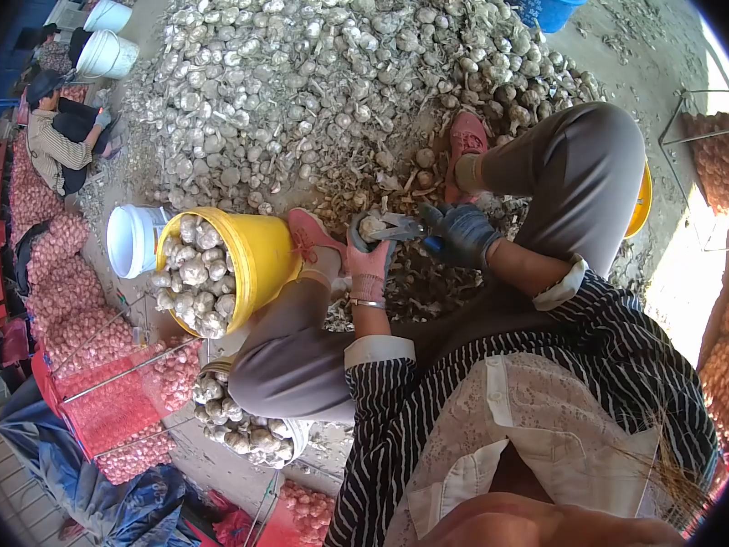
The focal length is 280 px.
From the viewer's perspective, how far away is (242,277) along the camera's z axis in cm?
51.0

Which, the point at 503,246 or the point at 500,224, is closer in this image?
the point at 503,246

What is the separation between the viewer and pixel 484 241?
40.2 cm

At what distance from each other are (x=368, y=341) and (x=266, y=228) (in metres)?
0.403

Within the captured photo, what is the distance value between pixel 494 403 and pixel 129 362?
5.539ft

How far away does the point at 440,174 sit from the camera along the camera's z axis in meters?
0.650

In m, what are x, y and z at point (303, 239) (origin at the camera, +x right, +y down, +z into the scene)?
(-0.158, -0.087, 0.709)

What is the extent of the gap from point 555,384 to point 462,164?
0.503m

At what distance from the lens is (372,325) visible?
443mm

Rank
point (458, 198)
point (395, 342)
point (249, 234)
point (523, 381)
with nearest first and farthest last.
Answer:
point (523, 381), point (395, 342), point (249, 234), point (458, 198)

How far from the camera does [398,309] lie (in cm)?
75.6

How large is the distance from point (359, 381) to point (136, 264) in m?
0.821

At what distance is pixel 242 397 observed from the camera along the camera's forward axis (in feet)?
1.388

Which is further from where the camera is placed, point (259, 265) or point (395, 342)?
point (259, 265)

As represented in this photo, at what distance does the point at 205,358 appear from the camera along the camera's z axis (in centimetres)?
98.3

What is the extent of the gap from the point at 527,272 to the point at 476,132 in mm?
412

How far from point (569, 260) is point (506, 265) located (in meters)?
0.107

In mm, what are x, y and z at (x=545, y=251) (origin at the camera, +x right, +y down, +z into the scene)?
(278, -33, 364)

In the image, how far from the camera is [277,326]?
0.500 meters

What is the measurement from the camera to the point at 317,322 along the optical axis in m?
0.583

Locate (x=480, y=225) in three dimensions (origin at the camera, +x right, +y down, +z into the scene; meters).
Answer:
(0.184, -0.074, 0.411)

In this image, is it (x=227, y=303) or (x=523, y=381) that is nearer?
(x=523, y=381)

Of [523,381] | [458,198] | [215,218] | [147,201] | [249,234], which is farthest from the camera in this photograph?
[147,201]
